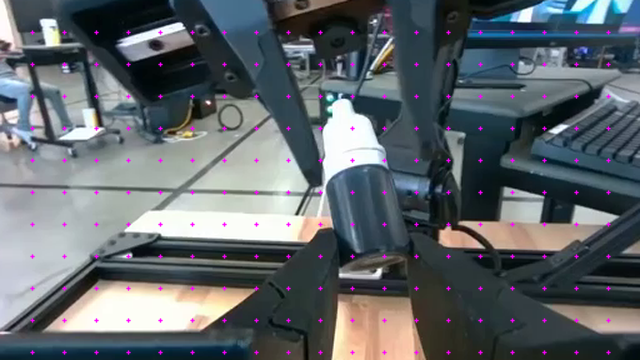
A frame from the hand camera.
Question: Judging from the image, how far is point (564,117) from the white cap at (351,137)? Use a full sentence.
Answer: A string stretched from point (564,117) to the white cap at (351,137) would measure 30.3 inches.

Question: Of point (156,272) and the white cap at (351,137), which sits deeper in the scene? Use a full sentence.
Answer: Checking point (156,272) against the white cap at (351,137), the farther from the camera turns out to be point (156,272).

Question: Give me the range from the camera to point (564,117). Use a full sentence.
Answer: Relative to the camera, point (564,117) sits at a depth of 28.7 inches.

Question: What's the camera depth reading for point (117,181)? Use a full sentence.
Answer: From the viewpoint of this photo, point (117,181) is 123.6 inches away.

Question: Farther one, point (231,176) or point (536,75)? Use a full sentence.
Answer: Of point (231,176) and point (536,75), the one with the larger depth is point (231,176).

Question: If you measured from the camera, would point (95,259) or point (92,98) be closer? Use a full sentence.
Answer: Point (95,259) and point (92,98) differ in depth, and the closer of them is point (95,259).

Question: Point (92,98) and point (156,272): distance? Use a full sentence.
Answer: The distance separating point (92,98) and point (156,272) is roughly 164.1 inches.

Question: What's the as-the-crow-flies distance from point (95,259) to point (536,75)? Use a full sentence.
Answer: Point (95,259) and point (536,75) are 35.9 inches apart.

